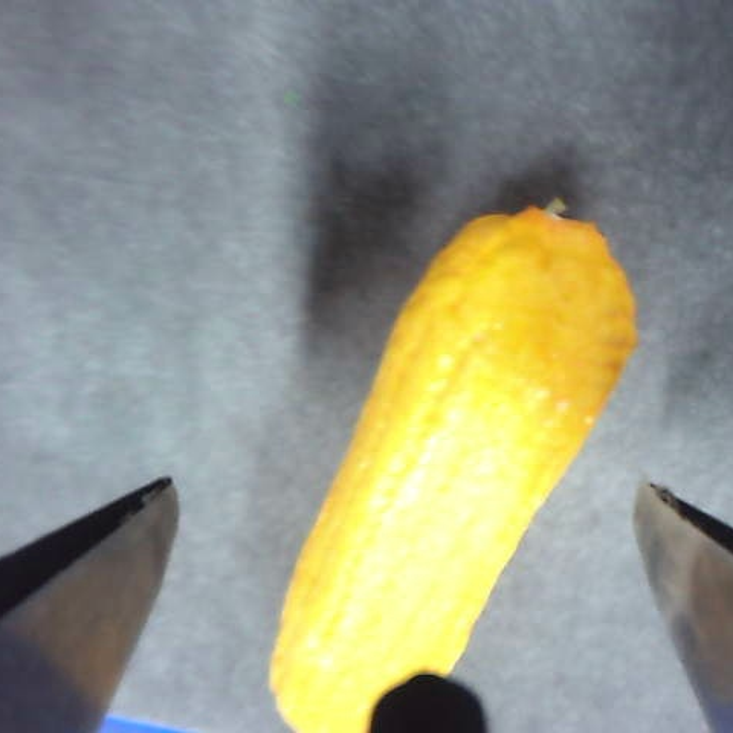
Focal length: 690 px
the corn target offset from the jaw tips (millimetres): 7 right, then 10 up, then 5 back
